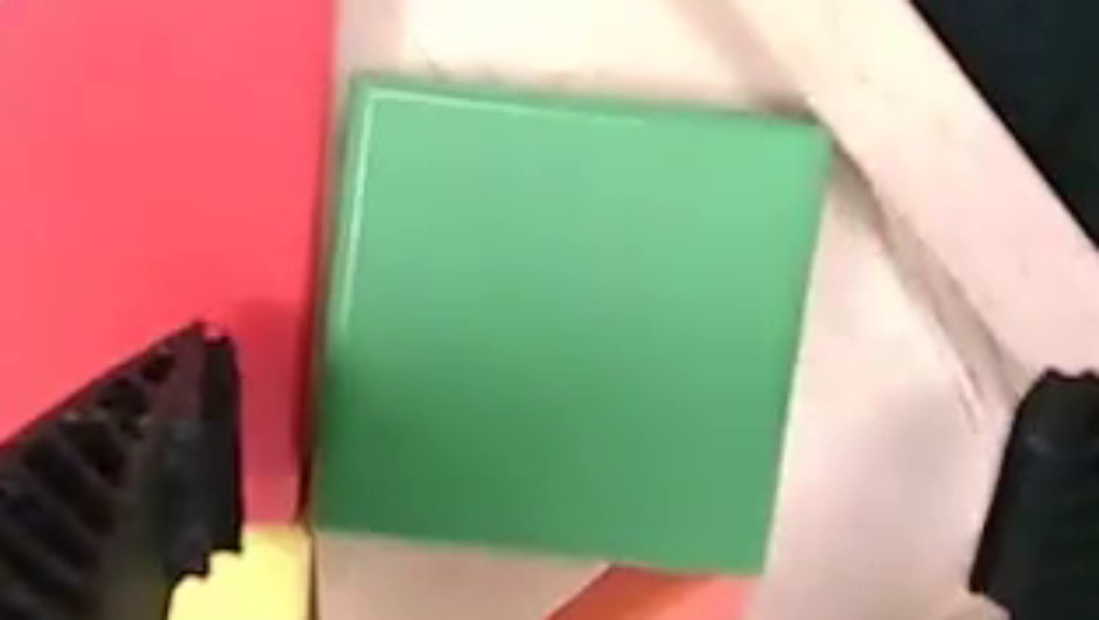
The breadth of the green square at column 568, row 274 is about 3.6cm.
The vector from the green square at column 568, row 274 to the red triangle at column 78, row 176 has a length of 3.8cm.
